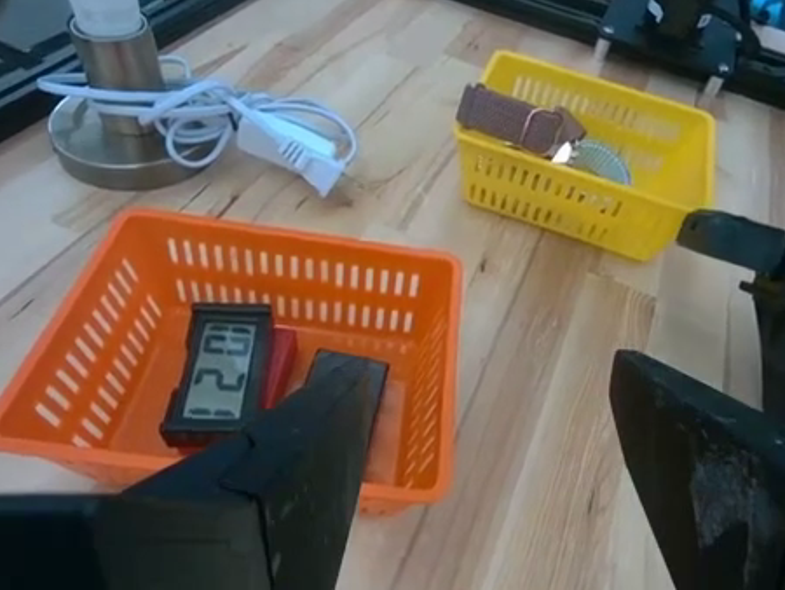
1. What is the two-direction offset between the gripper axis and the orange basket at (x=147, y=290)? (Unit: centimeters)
Aligning the claw with the orange basket at (x=147, y=290) in the gripper's frame takes 15.1 centimeters to the left and 3.8 centimeters down.
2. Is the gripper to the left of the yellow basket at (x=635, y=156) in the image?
Yep
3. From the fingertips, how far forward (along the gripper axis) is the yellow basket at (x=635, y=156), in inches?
12.5 inches forward.
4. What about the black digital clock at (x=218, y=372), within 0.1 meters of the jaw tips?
Nope
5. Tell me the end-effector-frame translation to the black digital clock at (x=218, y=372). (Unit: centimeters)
Using the gripper's own axes, the move from the fingertips to the black digital clock at (x=218, y=372) is 10.5 centimeters to the left, 6.0 centimeters down and 10.9 centimeters forward.
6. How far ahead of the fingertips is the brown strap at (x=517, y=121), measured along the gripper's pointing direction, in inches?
Around 9.2 inches forward.
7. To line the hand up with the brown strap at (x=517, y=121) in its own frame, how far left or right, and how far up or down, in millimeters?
The sideways and vertical offset from the gripper's axis to the brown strap at (x=517, y=121) is 29 millimeters to the right and 32 millimeters up.
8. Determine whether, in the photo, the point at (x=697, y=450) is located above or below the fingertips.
In the photo, the point at (x=697, y=450) is below the fingertips.
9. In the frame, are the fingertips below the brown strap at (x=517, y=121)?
Yep.
